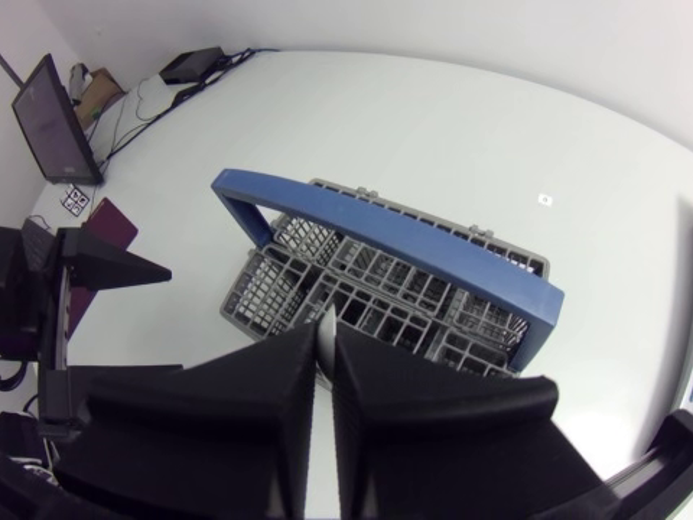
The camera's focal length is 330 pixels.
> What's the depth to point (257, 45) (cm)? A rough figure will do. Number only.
75
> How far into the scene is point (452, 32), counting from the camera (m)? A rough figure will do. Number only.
0.47
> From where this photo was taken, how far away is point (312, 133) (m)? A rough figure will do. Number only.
0.51
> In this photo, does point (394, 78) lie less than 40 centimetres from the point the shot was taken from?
no
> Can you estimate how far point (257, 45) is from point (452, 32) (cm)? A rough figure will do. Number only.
56
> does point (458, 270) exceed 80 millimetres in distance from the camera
yes
